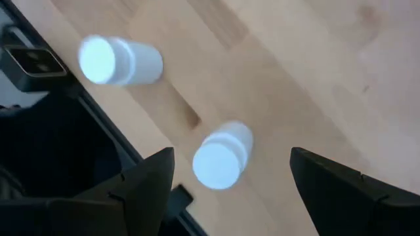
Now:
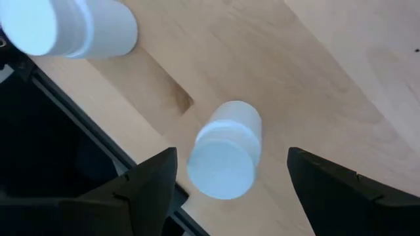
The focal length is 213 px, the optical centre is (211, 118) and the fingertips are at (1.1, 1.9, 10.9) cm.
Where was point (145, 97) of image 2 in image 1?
[164, 115]
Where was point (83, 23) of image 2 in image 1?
[129, 62]
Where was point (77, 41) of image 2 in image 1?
[124, 74]
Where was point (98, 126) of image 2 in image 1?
[124, 137]
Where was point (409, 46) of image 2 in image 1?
[360, 86]
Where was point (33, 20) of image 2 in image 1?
[100, 61]
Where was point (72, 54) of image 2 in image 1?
[119, 82]
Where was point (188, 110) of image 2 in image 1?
[196, 127]
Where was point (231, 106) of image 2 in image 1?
[230, 124]
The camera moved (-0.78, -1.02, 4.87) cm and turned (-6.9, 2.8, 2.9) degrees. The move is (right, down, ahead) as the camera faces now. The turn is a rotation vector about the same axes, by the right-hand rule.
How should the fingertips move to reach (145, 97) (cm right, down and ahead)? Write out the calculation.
Same point in image 1: (164, 115)
Lens distortion: small
Without the rotation = (164, 115) rotated by (6.9, -2.8, -2.9) degrees = (152, 92)
Disparity in x = 152 - 145 = 7 px, too small to triangulate
Depth ≈ 18.3 cm
Right of the camera = (x - centre x) · depth / focal length = (145 - 211) · 18.3 / 213 = -5.7 cm
Down from the camera = (y - centre y) · depth / focal length = (97 - 118) · 18.3 / 213 = -1.8 cm
Offset = (right, down, depth) - fingertips = (-5.7, -1.8, 18.3) - (1.1, 1.9, 10.9) = (-6.8, -3.7, 7.4) cm
If I closed now, would that point be between the fingertips? no
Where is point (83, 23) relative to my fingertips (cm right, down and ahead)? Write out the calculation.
Same point in image 1: (129, 62)
Lens distortion: small
Without the rotation = (129, 62) rotated by (6.9, -2.8, -2.9) degrees = (110, 37)
Disparity in x = 110 - 83 = 27 px
Pixels from centre = 110 - 211 = -101 px
Depth = (focal length · move right - pixels from centre · move ahead) / disparity = (213 · (-0.78) - (-101) · 4.87) / 27 = (-166.14 - (-491.87)) / 27 = 325.73 / 27 = 12.1 cm
Right of the camera = (x - centre x) · depth / focal length = (83 - 211) · 12.1 / 213 = -7.3 cm
Down from the camera = (y - centre y) · depth / focal length = (23 - 118) · 12.1 / 213 = -5.4 cm
Offset = (right, down, depth) - fingertips = (-7.3, -5.4, 12.1) - (1.1, 1.9, 10.9) = (-8.4, -7.3, 1.2) cm
If I closed now, would that point be between the fingertips? no
